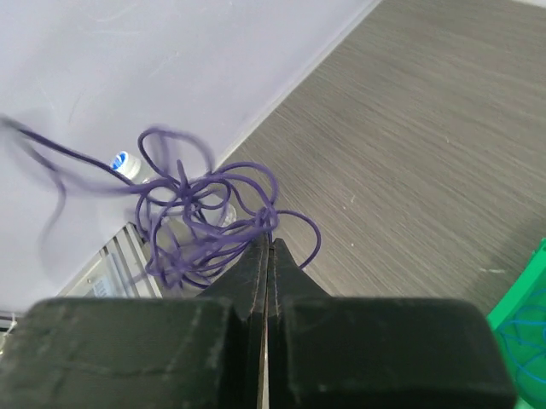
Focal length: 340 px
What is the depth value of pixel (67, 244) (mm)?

Pixel (67, 244) sits about 638 mm away.

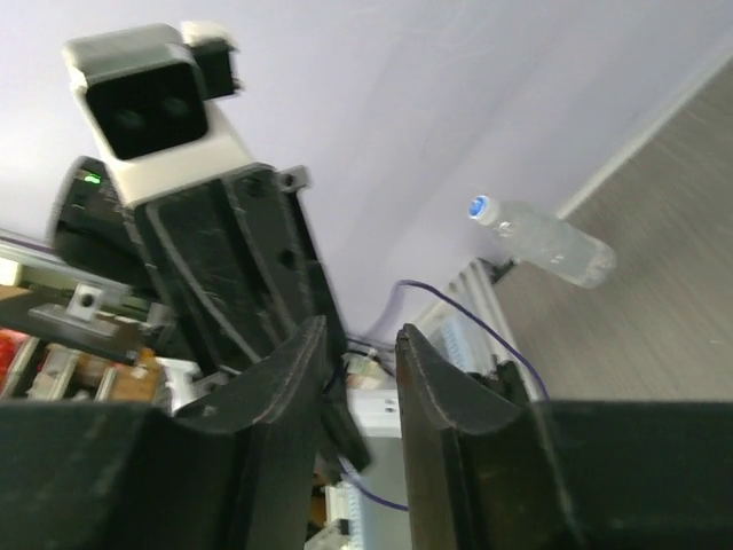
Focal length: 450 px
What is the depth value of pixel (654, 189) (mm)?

Pixel (654, 189) sits about 560 mm away.

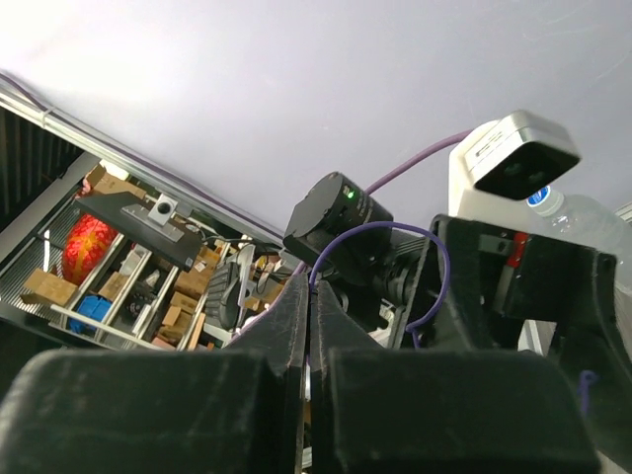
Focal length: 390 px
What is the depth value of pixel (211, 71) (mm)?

Pixel (211, 71) sits about 567 mm away.

